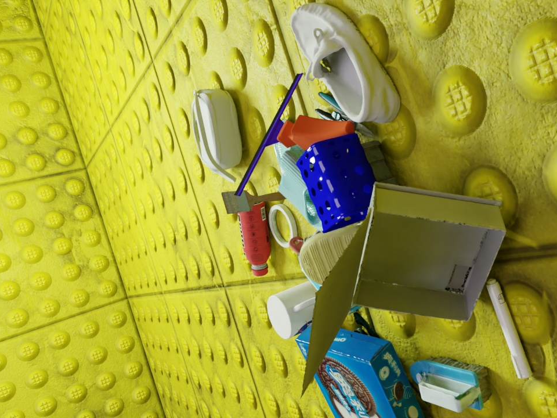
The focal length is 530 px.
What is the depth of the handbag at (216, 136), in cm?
121.9
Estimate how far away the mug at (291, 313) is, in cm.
106.5
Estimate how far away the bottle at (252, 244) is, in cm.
118.3
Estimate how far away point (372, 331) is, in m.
0.91
